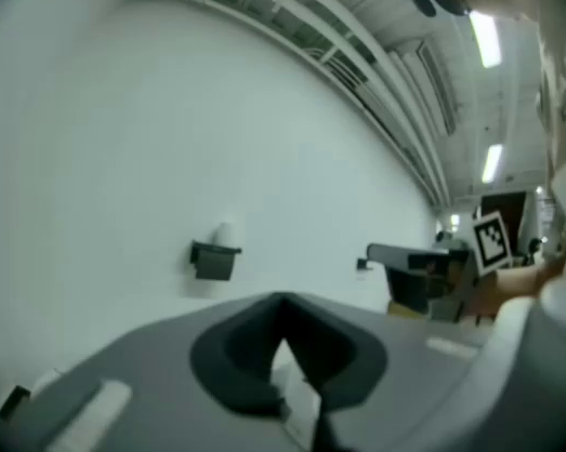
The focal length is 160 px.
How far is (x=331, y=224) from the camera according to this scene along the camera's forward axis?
3.362 feet

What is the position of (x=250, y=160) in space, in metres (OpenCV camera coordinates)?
(-0.152, -0.304, 0.713)

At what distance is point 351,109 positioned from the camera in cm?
126.5

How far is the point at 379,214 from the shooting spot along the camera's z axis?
56.29 inches

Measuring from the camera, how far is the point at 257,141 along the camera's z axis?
730 millimetres

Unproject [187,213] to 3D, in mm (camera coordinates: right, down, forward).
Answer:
(-362, -43, 568)

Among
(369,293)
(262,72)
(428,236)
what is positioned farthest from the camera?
(428,236)

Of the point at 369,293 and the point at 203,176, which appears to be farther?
the point at 369,293

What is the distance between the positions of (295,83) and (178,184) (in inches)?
40.01

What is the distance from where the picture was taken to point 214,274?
54.2cm

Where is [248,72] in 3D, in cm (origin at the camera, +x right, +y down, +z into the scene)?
(-19.8, -86.5, 68.9)

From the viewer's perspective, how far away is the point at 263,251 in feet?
2.462

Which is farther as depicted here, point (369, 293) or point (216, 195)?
point (369, 293)

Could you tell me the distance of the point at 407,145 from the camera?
171.3cm

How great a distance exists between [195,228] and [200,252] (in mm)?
124

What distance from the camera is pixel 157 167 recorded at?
19.59 inches

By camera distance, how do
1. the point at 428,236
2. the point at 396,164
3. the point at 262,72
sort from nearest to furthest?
the point at 262,72 → the point at 396,164 → the point at 428,236

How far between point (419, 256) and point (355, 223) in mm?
1113

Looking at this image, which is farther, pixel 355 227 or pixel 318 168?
pixel 355 227

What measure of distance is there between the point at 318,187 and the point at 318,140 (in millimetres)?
334

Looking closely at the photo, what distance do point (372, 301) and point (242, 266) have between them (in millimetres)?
1339

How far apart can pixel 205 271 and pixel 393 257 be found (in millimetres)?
543

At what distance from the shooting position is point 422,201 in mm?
2695
